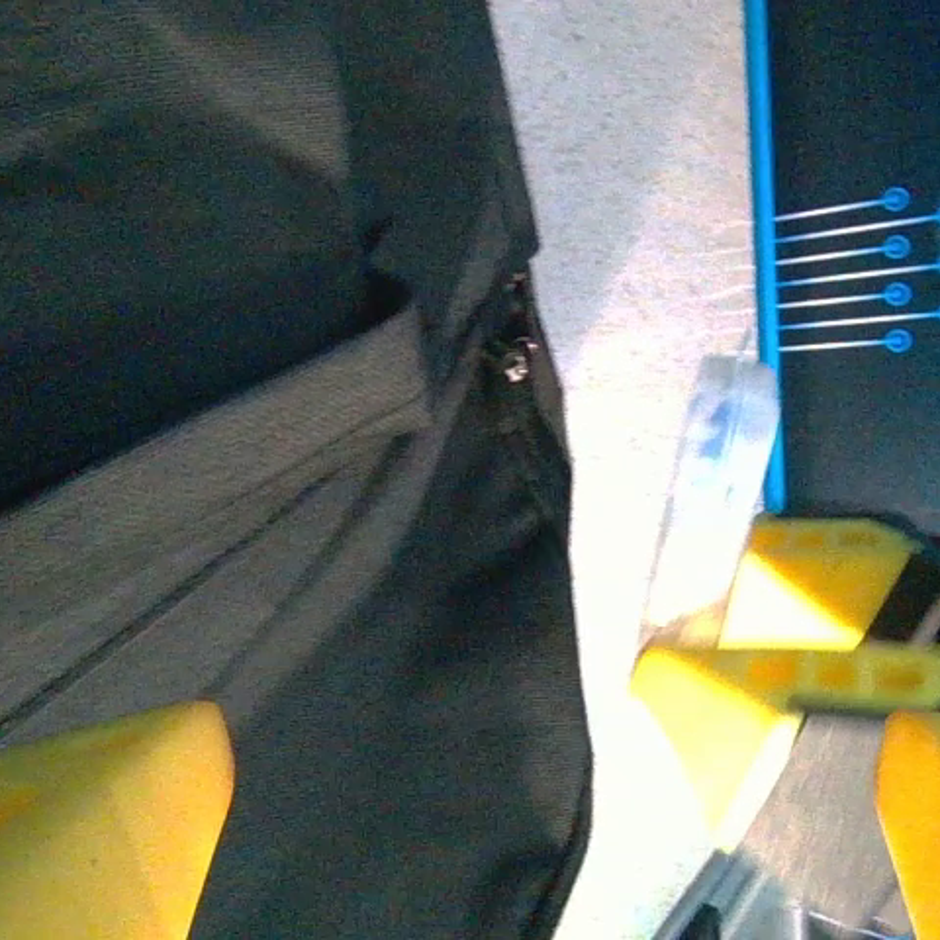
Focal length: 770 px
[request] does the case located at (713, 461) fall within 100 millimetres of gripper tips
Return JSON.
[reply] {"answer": true}
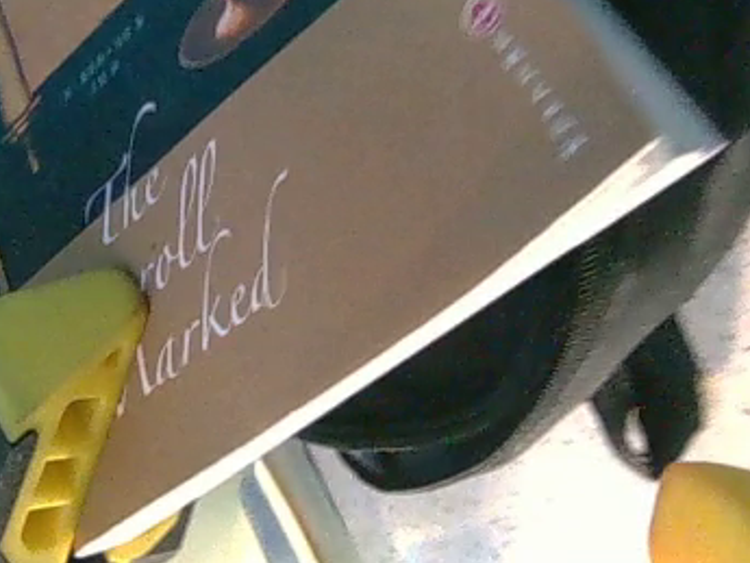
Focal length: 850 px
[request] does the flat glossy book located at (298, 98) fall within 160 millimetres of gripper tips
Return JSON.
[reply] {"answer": true}
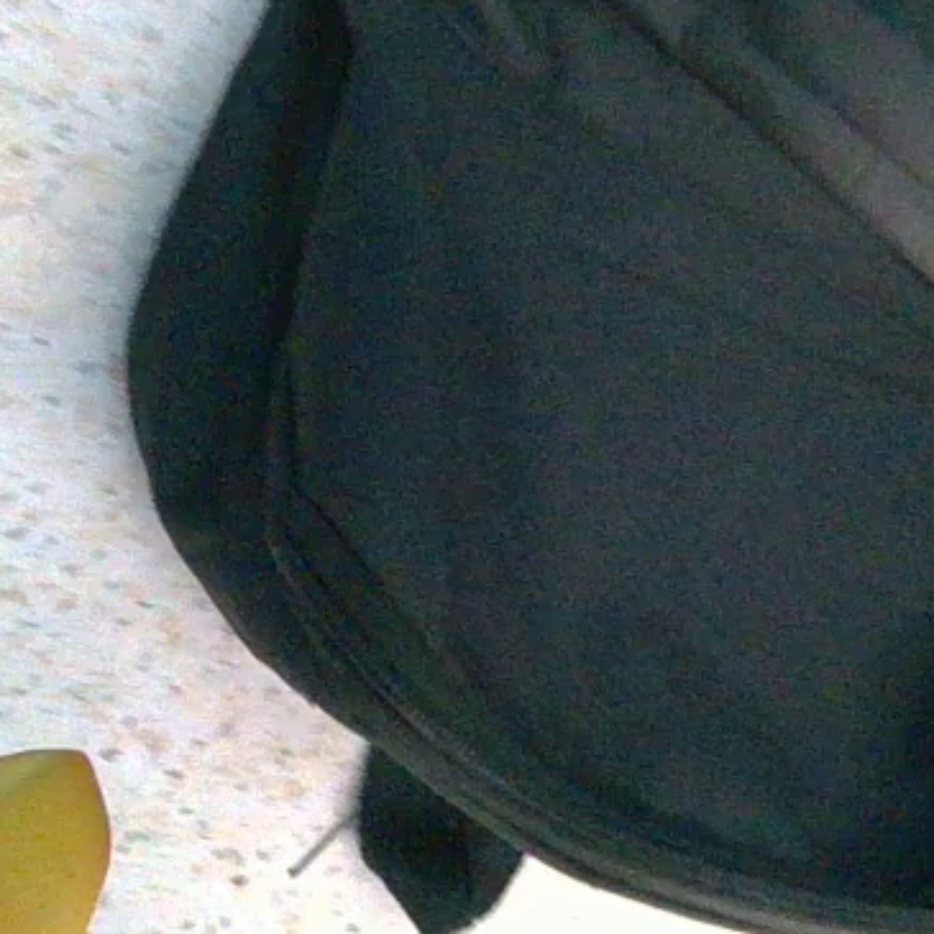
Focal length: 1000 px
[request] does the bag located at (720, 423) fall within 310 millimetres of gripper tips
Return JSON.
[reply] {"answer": true}
